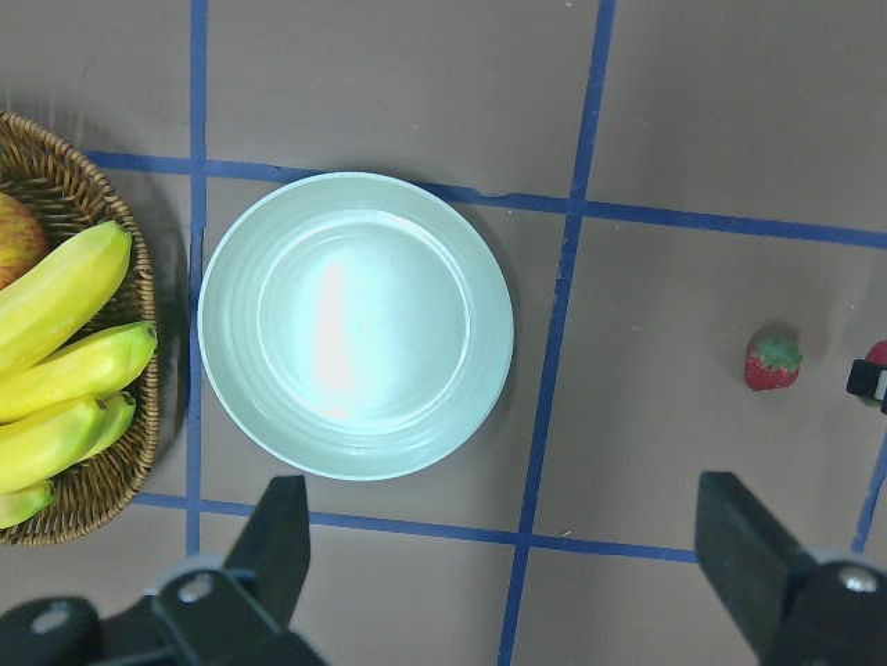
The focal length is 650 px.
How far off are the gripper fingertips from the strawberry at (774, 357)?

0.308 meters

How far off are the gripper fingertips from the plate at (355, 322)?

0.277 meters

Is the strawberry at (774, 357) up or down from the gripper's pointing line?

down

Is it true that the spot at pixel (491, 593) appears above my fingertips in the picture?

no

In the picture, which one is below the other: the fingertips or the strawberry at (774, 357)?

the fingertips

